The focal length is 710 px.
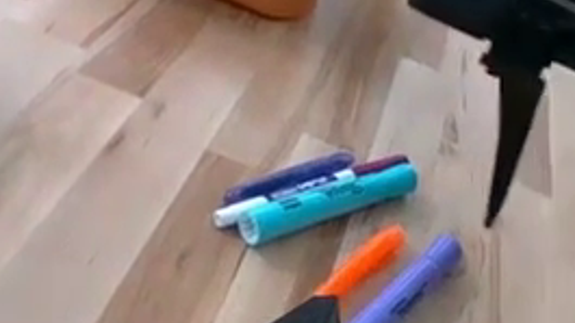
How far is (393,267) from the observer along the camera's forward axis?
0.384m

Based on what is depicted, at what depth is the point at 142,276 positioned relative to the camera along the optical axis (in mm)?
337

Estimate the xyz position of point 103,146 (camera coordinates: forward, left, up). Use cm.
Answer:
(39.3, 9.2, 0.7)

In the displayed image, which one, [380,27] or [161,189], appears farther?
[380,27]

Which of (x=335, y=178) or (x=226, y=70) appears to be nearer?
(x=335, y=178)

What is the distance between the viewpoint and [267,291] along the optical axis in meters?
0.349

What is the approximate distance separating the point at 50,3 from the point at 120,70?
69 mm

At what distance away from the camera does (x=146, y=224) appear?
0.361 meters

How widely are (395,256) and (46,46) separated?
0.232 meters

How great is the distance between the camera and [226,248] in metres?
0.363

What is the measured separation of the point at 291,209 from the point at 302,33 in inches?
8.06

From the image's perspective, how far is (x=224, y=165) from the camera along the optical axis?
1.338 ft

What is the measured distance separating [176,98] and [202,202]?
8.5 cm

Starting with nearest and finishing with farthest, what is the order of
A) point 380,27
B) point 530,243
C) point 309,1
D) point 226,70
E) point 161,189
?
point 161,189, point 530,243, point 226,70, point 309,1, point 380,27

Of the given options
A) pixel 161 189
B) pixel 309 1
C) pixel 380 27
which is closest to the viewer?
pixel 161 189

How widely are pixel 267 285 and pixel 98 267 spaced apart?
3.01 inches

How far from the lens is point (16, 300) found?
31.2 centimetres

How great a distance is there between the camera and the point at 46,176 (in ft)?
1.206

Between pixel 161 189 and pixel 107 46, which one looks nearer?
pixel 161 189

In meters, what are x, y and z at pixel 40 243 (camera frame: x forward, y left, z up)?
(0.337, 0.106, -0.037)

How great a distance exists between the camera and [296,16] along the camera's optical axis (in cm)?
54.3

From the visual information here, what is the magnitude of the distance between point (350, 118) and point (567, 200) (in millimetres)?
168

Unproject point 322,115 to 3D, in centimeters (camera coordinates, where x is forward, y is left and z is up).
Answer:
(47.1, -2.4, 2.9)
